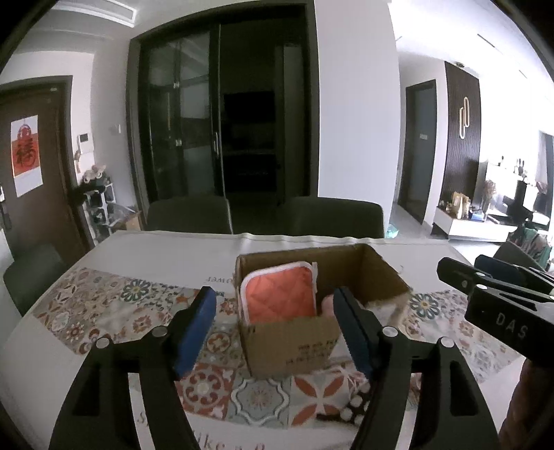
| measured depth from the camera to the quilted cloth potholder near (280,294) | 32.1 centimeters. |
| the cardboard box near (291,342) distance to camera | 23.7 centimeters. |
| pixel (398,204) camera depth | 332.7 centimeters. |
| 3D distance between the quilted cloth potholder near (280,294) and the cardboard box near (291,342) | 9.4 centimeters. |
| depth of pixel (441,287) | 44.1 centimeters. |
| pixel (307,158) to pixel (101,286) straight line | 144.2 centimeters. |
